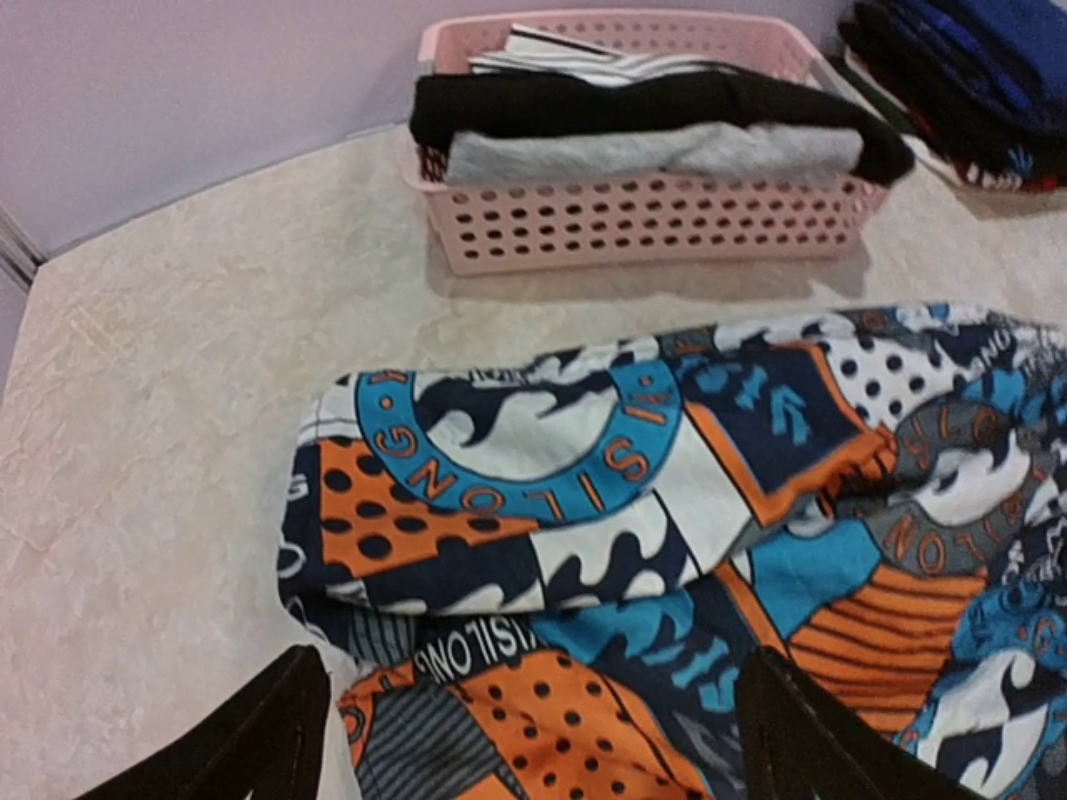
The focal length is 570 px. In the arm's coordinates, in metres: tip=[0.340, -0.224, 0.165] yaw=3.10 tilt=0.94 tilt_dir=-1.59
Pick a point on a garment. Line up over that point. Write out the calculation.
Garment: at (806, 157)
Where the gripper would land: (540, 682)
Gap right in the image ≈ 0.132 m
Gap up in the image ≈ 0.218 m
Image right, in the arm's axes = (cos(yaw), sin(yaw)) = (cos(3.10), sin(3.10)) = (-0.999, 0.042)
Image up, in the arm's axes = (-sin(yaw), cos(yaw)) = (-0.042, -0.999)
Move = gap right × image right + gap up × image up = 0.132 × (-0.999, 0.042) + 0.218 × (-0.042, -0.999) = (-0.141, -0.212) m
New position = tip + move = (0.340, -0.224) + (-0.141, -0.212) = (0.199, -0.436) m
Distance to move = √((-0.141)² + (-0.212)²) = 0.255 m
Lined up before the move (within 0.02 m)? 0.255 ≥ 0.02, so no
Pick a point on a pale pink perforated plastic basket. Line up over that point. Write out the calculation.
Pale pink perforated plastic basket: at (657, 215)
Where the gripper would land: (540, 682)
Gap right in the image ≈ 0.067 m
Gap up in the image ≈ 0.234 m
Image right, in the arm's axes = (cos(yaw), sin(yaw)) = (cos(3.10), sin(3.10)) = (-0.999, 0.042)
Image up, in the arm's axes = (-sin(yaw), cos(yaw)) = (-0.042, -0.999)
Move = gap right × image right + gap up × image up = 0.067 × (-0.999, 0.042) + 0.234 × (-0.042, -0.999) = (-0.077, -0.231) m
New position = tip + move = (0.340, -0.224) + (-0.077, -0.231) = (0.263, -0.455) m
Distance to move = √((-0.077)² + (-0.231)²) = 0.243 m
Lined up before the move (within 0.02 m)? 0.243 ≥ 0.02, so no
